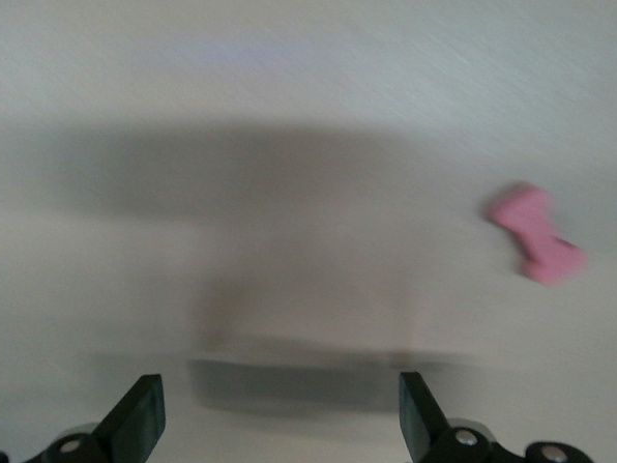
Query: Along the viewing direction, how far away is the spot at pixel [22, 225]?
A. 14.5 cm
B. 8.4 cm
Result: A
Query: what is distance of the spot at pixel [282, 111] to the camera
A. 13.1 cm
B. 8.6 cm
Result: A
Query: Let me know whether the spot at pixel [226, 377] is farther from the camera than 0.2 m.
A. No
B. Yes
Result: A
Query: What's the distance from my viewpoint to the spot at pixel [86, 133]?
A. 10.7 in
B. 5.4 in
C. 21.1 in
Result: B
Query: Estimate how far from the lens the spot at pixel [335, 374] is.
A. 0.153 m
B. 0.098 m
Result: A
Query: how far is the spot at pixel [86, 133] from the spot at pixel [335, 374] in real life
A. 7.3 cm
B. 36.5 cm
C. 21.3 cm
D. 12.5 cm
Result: D
